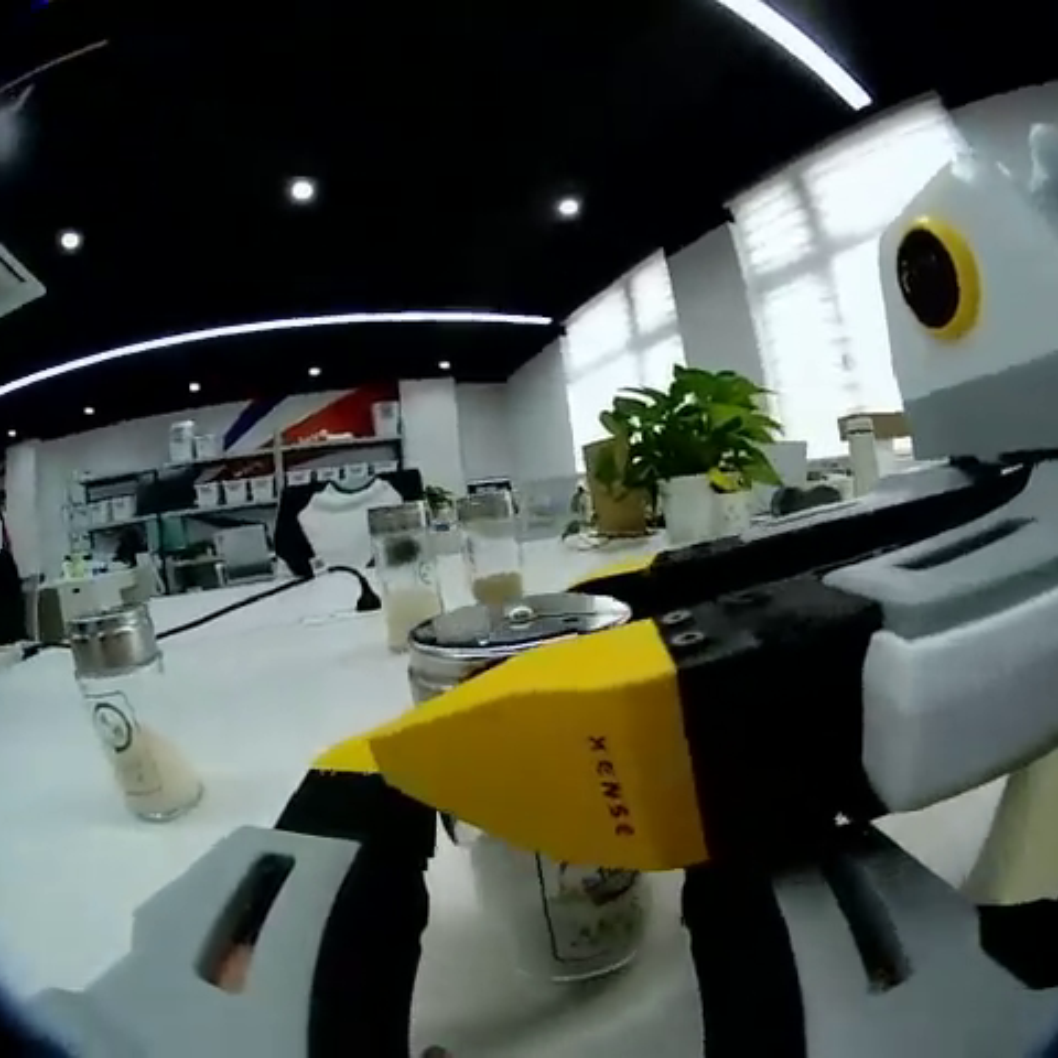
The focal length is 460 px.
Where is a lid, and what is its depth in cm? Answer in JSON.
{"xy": [470, 633], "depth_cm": 8.0}
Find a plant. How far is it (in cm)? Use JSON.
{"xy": [697, 428], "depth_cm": 86.0}
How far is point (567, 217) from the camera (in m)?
2.905
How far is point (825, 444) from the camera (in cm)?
215.4
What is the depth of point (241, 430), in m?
4.422
